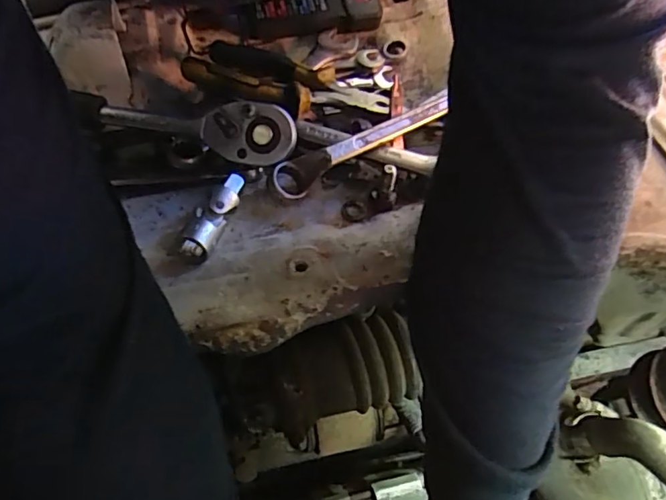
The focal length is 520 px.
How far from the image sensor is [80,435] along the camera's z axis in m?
0.205

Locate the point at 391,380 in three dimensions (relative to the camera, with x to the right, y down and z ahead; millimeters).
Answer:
(47, 107, 428)

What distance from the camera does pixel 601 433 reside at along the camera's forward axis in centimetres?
36.9

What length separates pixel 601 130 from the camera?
0.813 feet

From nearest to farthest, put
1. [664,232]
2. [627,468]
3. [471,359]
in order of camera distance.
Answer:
[471,359] → [664,232] → [627,468]

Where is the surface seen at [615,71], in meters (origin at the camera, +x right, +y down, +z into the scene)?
(0.125, -0.079, 0.240)

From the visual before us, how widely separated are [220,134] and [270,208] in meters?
0.064

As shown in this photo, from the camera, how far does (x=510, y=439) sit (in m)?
0.274

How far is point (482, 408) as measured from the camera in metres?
0.274

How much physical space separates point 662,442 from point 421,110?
0.267 meters

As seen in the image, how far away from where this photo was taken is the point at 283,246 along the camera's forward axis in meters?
0.342

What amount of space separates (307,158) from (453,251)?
0.131 m

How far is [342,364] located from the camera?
0.420 m

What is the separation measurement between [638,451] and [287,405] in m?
0.234

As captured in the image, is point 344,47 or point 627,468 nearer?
point 627,468

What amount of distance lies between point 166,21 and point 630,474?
0.526 meters

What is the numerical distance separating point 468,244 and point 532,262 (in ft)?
0.107

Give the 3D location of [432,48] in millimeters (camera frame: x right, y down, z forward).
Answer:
(89, -183, 478)

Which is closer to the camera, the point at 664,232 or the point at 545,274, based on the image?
the point at 545,274

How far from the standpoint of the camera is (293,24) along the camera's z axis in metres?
0.464

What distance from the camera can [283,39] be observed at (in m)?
0.465

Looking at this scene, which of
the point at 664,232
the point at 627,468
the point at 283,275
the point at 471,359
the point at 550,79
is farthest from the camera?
the point at 627,468

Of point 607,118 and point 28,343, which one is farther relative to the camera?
point 607,118
